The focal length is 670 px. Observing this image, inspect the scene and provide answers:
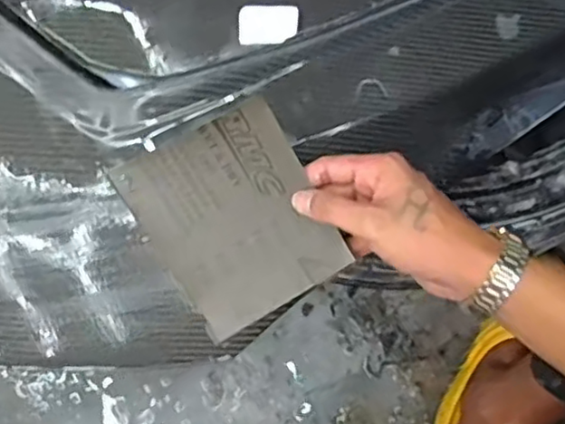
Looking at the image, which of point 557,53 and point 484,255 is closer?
point 484,255

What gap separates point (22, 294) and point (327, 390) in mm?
369

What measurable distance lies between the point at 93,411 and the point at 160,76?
1.357 feet

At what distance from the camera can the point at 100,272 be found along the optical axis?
21.16 inches

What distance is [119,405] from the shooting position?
29.99 inches

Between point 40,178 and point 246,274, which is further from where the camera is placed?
point 40,178

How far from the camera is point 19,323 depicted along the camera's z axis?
0.549 m

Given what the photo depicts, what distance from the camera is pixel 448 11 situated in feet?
1.780

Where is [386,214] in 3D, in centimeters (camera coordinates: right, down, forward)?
(6.5, 0.1, 41.6)

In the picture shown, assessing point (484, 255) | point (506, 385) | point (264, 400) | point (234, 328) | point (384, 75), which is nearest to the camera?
point (484, 255)

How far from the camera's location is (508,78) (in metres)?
0.542

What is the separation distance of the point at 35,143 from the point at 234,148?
0.181m

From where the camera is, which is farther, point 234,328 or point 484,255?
point 234,328

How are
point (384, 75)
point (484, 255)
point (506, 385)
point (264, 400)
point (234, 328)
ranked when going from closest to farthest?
point (484, 255) < point (234, 328) < point (384, 75) < point (506, 385) < point (264, 400)

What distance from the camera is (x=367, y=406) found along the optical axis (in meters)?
0.762

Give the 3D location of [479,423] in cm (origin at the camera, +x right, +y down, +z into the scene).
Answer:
(19.5, 20.9, 65.9)

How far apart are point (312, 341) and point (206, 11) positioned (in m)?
0.400

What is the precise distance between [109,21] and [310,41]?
166 mm

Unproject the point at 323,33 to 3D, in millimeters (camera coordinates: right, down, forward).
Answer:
(34, -145, 545)

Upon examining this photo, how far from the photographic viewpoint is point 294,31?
0.537m

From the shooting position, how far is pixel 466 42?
0.541m

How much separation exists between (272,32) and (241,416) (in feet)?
1.430

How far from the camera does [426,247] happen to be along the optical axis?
1.340ft
